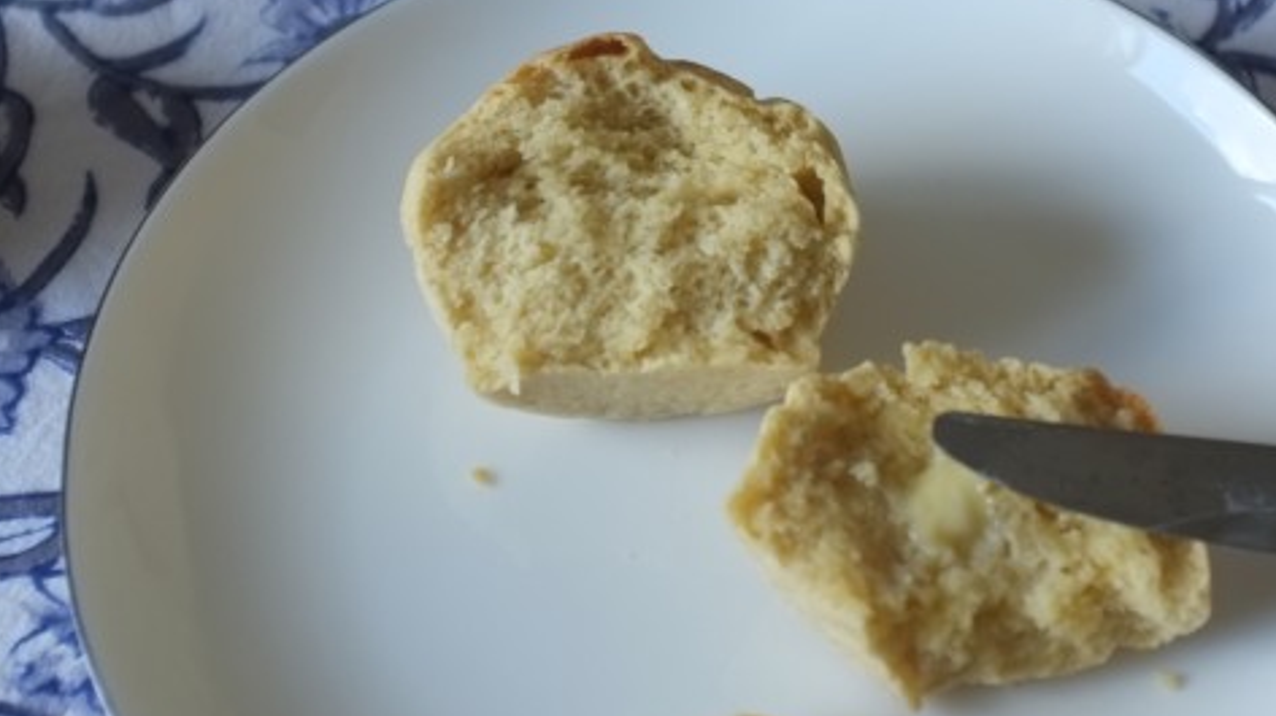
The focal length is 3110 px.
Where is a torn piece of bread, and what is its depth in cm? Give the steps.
Location: (633, 233)
Edges: (401, 217), (855, 249)
Size in the image = √((855 - 401)² + (249 - 217)²) = 455 px
Physical size ≈ 6.9 cm
Distance from the camera = focal length · physical size / size in the image = 3110 · 6.9 / 455 = 47.2 cm
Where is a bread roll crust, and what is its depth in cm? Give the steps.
Location: (955, 528)
Edges: (755, 449), (1204, 622)
Size in the image = √((1204 - 755)² + (622 - 449)²) = 481 px
Physical size ≈ 6.8 cm
Distance from the camera = focal length · physical size / size in the image = 3110 · 6.8 / 481 = 44.0 cm
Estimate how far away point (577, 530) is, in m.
0.460
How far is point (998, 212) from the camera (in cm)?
49.3
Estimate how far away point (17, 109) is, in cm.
52.2
